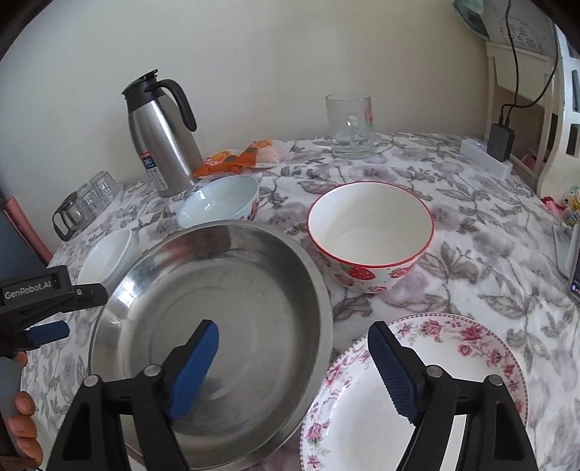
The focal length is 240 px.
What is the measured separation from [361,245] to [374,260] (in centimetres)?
2.6

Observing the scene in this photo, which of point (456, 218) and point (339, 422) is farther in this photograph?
point (456, 218)

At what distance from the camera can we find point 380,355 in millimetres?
87

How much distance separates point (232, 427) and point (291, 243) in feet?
0.50

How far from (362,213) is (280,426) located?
0.22m

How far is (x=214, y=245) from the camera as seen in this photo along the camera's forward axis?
0.24m

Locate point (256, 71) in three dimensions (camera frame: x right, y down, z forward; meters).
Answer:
(-0.075, -0.380, 0.442)

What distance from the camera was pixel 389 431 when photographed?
115mm

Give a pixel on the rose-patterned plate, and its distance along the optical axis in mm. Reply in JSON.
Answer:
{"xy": [478, 352], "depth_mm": 127}

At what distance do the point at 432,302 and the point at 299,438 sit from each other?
16.6cm

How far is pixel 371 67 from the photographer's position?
410mm

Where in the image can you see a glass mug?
(350, 127)

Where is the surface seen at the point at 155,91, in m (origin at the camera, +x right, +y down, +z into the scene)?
(-0.260, -0.291, 0.344)

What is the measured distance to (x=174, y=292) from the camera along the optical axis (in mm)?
222

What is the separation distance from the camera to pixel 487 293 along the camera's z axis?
169mm

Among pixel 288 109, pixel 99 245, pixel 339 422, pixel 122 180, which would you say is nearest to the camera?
pixel 339 422

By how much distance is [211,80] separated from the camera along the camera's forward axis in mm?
453

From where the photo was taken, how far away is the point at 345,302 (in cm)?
20.8

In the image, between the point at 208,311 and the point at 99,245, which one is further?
the point at 99,245
